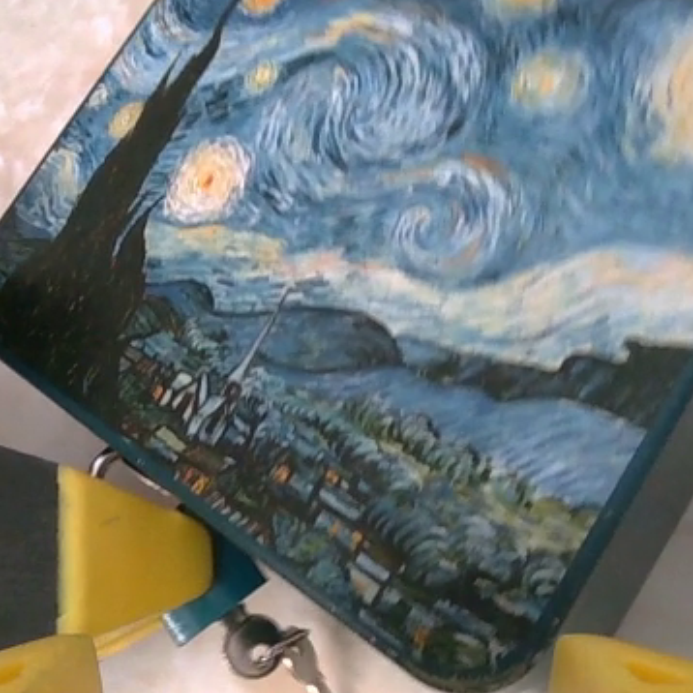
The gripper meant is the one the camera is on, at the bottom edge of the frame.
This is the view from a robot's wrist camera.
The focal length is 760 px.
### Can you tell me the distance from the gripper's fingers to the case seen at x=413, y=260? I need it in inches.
3.1 inches

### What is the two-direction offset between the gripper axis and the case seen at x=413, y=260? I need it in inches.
0.7 inches right / 1.2 inches up

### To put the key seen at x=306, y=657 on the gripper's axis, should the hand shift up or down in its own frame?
Down

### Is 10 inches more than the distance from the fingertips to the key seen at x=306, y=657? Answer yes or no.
Yes

